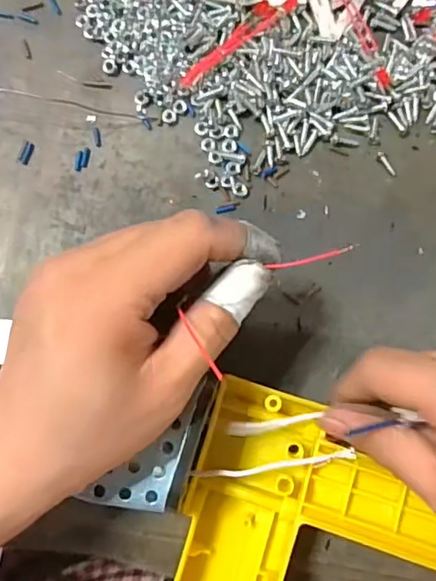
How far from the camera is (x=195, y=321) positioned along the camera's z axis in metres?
0.187

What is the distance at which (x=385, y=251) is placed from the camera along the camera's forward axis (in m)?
0.266

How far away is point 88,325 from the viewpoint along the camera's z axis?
16.8cm

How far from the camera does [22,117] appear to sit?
0.878ft

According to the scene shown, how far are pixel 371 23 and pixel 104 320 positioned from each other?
218 mm

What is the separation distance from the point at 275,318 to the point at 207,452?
7.0 centimetres

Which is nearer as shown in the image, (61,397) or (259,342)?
(61,397)

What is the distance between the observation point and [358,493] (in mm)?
233

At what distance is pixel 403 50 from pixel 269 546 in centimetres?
24.8

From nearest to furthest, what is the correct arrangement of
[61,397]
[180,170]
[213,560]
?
[61,397] → [213,560] → [180,170]

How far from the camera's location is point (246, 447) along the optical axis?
249 millimetres

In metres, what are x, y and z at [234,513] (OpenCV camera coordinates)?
(0.007, 0.099, 0.245)

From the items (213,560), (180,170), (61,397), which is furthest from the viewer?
(180,170)

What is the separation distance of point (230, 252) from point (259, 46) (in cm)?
14.0

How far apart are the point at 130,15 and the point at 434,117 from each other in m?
0.162

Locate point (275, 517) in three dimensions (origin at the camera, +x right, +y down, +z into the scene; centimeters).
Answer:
(2.5, 9.8, 23.8)

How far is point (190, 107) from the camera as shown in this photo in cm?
26.9

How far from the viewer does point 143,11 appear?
10.72 inches

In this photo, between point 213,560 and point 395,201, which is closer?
point 213,560

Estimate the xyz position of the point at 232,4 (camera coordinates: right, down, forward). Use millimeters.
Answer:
(8, -146, 274)

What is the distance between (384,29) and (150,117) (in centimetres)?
13.0

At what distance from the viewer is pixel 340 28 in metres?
0.273
